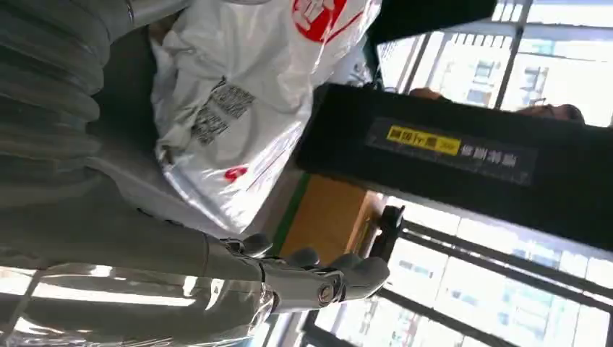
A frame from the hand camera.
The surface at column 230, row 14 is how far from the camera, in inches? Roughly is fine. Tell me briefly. Roughly 9 inches.
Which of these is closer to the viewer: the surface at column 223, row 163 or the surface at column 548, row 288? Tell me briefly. Closer: the surface at column 223, row 163
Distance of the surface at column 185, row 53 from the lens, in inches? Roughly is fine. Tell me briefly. Close to 9 inches.
